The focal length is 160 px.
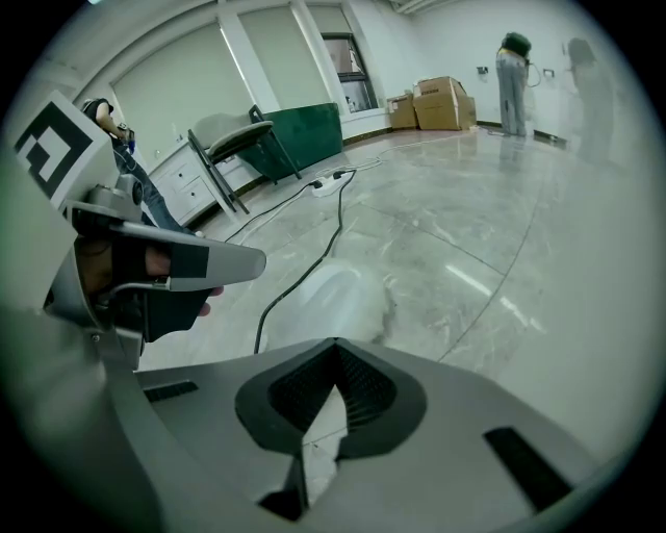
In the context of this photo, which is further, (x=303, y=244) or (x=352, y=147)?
(x=352, y=147)

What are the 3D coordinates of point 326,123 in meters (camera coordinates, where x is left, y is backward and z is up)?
(0.090, -1.212, 1.349)

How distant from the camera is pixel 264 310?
26.4 cm

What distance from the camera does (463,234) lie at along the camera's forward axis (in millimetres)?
237

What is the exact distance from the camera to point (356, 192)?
1.676 feet

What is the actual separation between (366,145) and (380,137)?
52.3 cm

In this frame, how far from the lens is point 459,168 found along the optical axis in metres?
0.438

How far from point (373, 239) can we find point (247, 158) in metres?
1.638

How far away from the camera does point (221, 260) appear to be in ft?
0.271

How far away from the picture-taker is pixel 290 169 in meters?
1.322

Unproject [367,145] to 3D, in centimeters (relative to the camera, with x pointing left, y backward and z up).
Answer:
(-33.4, -138.7, 122.9)

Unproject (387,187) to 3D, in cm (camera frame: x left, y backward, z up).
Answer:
(-16.7, -46.2, 24.3)

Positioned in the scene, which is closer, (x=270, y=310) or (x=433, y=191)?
(x=270, y=310)

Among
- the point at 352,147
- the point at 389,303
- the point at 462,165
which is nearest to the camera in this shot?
the point at 389,303

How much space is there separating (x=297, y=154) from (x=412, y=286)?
5.026 ft

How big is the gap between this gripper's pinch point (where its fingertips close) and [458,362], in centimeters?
14.7

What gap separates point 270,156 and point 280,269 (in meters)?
1.420

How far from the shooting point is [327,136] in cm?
130.6

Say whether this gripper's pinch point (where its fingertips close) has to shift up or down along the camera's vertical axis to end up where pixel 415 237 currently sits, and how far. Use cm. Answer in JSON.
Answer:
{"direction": "up", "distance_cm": 10.1}

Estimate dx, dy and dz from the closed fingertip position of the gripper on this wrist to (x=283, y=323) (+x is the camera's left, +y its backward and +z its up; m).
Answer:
(0.074, -0.123, -0.040)

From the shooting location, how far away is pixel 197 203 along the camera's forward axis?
1.166m

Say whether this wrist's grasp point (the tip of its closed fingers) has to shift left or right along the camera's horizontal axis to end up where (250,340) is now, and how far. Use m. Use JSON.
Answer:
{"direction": "left", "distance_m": 0.134}

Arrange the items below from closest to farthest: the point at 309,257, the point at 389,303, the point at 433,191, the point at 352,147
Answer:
the point at 389,303 → the point at 309,257 → the point at 433,191 → the point at 352,147

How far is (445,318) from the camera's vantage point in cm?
16.2

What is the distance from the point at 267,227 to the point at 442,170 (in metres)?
0.679

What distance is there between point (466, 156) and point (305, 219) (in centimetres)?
78.5

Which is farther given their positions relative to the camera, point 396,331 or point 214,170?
point 214,170
